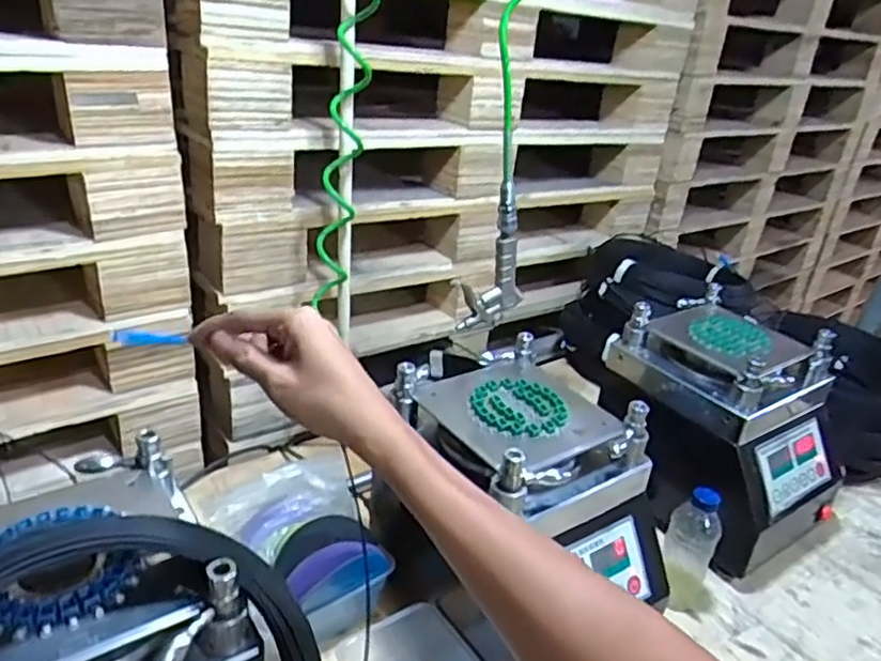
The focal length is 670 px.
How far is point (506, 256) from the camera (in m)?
0.782
